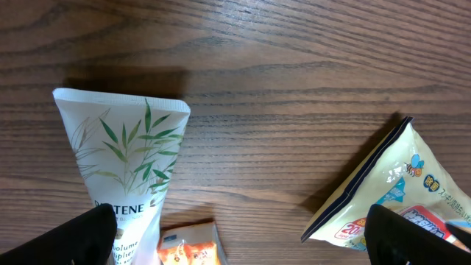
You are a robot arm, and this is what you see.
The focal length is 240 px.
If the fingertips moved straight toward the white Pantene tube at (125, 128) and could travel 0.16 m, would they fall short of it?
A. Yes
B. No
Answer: B. No
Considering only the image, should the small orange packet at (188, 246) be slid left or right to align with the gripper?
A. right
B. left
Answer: A. right
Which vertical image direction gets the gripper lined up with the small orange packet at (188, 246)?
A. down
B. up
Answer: A. down
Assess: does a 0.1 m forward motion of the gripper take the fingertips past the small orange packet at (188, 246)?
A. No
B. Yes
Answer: B. Yes
